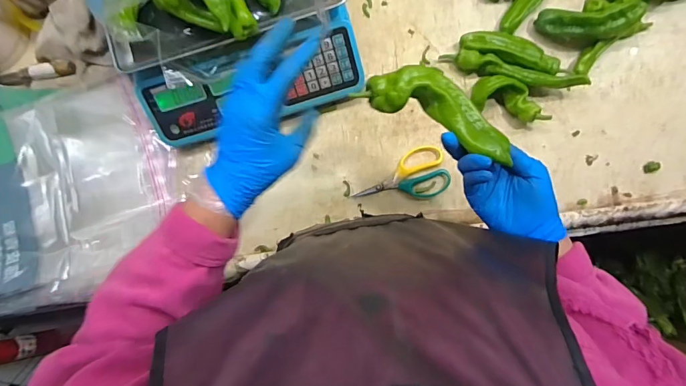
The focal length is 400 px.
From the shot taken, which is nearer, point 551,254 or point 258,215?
point 551,254

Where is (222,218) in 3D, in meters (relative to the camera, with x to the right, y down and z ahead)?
(-0.111, 0.024, 0.371)

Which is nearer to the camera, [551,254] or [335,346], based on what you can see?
[335,346]

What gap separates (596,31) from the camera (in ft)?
1.91

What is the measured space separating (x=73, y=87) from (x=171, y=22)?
237 millimetres

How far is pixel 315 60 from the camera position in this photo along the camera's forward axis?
23.35 inches

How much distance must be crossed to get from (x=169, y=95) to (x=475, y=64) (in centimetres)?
46.5

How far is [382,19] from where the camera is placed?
25.95 inches

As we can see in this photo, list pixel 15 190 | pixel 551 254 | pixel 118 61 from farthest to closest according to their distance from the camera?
pixel 15 190, pixel 118 61, pixel 551 254

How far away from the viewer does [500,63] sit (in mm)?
600

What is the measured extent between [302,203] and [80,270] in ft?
1.26

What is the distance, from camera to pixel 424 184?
2.077ft

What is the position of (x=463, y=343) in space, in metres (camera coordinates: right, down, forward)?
(0.079, 0.099, 0.261)

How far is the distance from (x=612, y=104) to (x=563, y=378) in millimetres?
534

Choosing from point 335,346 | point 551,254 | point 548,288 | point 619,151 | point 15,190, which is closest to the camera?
point 335,346

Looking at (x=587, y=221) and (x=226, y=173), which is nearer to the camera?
(x=226, y=173)

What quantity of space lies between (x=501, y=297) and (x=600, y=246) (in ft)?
3.37

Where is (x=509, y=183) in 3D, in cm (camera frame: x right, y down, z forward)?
(17.9, -1.0, 42.9)

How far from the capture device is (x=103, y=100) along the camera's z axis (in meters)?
0.67

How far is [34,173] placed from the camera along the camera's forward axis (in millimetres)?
691

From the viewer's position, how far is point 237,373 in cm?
24.2

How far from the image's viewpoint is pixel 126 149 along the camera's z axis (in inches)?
26.13

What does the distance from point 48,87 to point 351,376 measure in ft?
2.38
